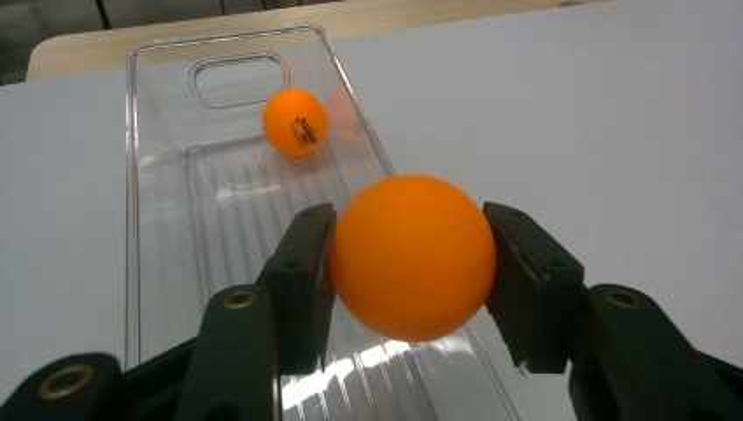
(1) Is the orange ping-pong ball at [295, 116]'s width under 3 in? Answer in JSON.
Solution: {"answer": true}
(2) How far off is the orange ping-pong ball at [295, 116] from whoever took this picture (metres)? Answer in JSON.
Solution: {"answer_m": 0.217}
